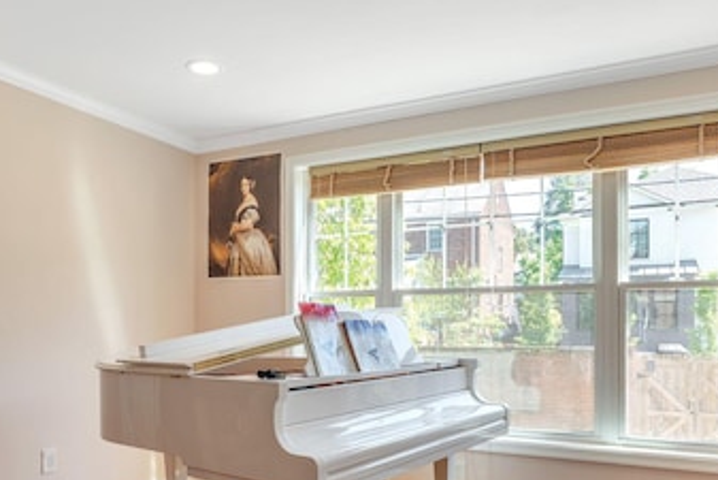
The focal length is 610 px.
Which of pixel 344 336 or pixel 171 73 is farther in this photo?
pixel 171 73

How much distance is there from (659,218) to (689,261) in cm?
26

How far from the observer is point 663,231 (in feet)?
10.4

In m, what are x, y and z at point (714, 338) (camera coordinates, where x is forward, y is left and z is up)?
(2.98, -1.72, -0.49)

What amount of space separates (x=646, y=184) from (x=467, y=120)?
101 cm

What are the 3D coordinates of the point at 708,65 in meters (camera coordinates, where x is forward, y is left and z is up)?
(3.06, -1.64, 0.80)

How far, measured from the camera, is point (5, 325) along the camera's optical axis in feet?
9.89

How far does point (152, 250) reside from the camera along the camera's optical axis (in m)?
3.97

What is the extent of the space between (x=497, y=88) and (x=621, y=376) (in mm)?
1644

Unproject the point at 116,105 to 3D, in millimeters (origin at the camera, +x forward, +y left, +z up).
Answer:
(3676, 1431, 771)

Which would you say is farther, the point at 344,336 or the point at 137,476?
the point at 137,476

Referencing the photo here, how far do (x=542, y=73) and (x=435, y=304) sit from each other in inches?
54.0

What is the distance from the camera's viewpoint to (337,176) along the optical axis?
12.9 ft

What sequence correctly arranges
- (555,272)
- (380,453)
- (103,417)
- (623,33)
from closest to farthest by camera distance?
(380,453), (103,417), (623,33), (555,272)

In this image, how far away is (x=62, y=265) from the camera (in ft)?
11.0

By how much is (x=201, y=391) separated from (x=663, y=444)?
7.60 feet

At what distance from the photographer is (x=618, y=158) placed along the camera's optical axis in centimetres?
318

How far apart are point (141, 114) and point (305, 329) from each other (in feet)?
7.41

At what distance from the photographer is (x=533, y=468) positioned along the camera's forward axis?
10.4 feet

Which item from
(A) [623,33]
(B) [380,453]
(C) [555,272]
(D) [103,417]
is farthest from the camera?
(C) [555,272]

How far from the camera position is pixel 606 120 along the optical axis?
10.6ft

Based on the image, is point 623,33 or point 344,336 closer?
point 344,336

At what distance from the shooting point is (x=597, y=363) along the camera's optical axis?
3173 millimetres
